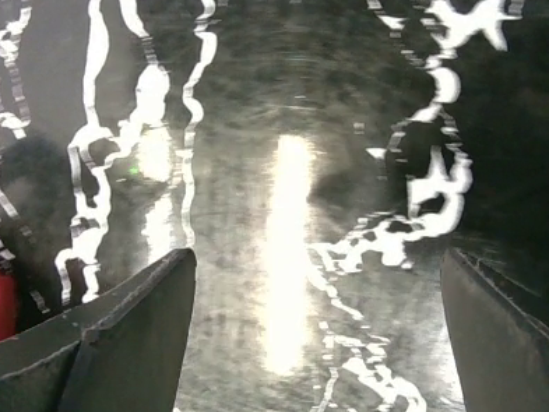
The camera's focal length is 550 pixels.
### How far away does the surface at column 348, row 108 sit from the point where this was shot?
16.6 cm

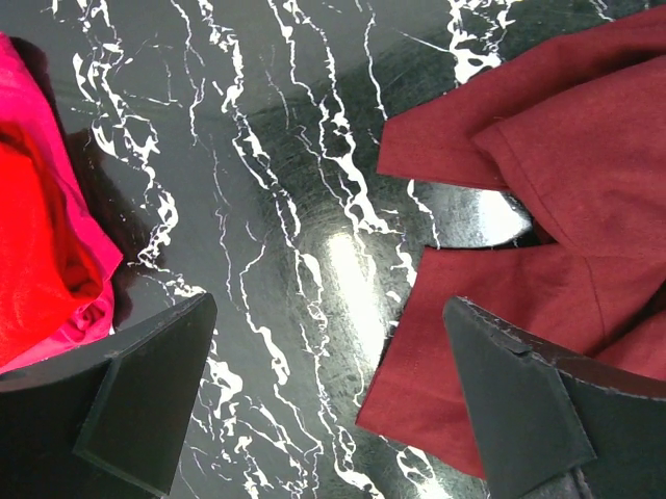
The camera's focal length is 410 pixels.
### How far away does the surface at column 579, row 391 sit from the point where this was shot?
7.0 cm

